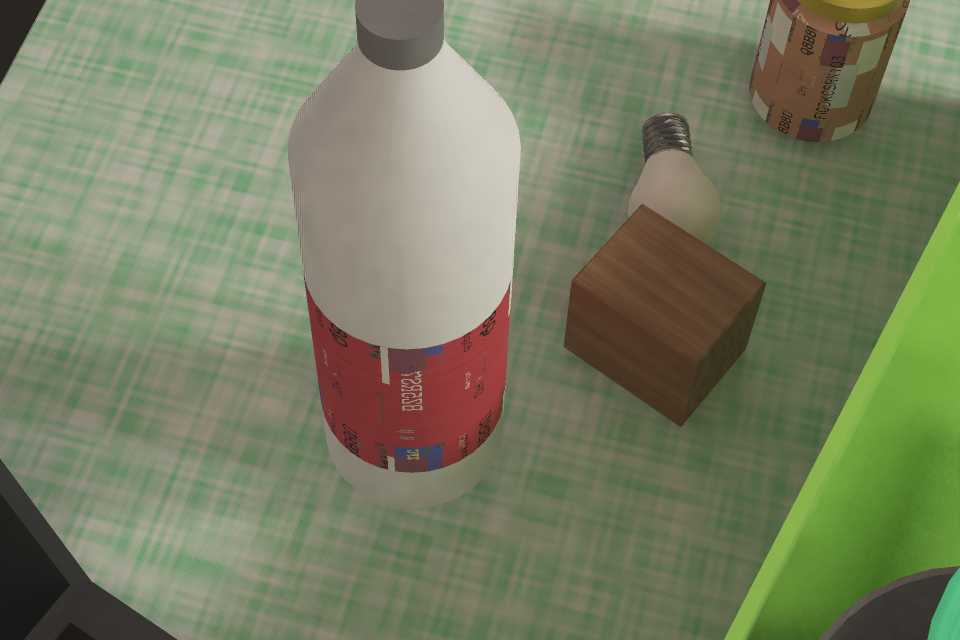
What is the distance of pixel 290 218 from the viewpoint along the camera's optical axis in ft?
2.908

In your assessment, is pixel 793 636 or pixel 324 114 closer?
pixel 324 114

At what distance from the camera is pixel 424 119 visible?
1.895 feet

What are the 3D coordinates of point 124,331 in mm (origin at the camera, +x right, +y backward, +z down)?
(-183, -849, 6)

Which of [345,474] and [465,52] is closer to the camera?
[345,474]

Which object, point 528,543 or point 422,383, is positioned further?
point 528,543

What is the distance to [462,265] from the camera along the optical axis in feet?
2.051

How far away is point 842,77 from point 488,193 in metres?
0.328

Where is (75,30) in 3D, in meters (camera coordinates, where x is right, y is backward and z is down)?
(-0.233, -0.950, -0.167)

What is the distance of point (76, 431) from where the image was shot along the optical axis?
819mm

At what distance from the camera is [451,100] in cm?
58.1

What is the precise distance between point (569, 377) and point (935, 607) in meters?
0.219

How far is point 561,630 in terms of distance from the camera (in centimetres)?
77.0

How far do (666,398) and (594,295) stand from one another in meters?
0.067

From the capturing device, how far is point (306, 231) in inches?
24.88

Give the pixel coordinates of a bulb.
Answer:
(675, 179)

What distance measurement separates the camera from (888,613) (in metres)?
0.706

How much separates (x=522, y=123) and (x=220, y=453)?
0.839ft
